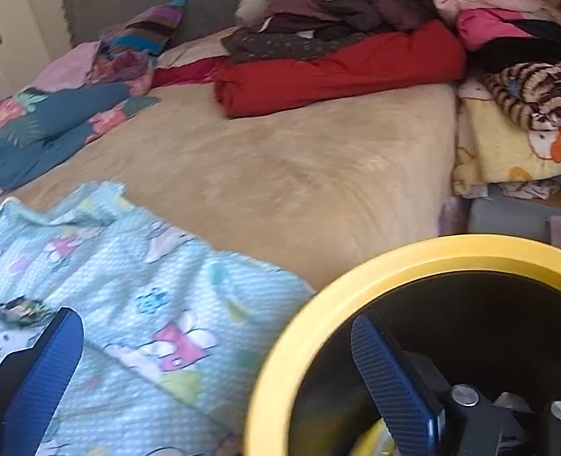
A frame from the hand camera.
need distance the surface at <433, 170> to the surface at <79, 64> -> Approx. 130.3 cm.
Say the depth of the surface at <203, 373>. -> Approx. 25.9 cm.
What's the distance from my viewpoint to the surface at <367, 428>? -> Approx. 34.4 cm.
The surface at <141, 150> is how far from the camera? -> Approx. 75.0 cm.
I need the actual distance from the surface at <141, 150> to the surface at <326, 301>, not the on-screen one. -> Approx. 62.1 cm.
